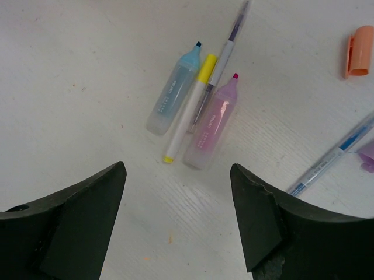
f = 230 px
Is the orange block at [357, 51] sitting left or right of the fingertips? right
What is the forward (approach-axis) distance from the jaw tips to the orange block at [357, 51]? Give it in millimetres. 112 millimetres
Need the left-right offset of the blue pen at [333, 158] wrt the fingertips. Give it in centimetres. right 14.5 centimetres
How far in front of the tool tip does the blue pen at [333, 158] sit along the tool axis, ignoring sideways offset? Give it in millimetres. 44 millimetres
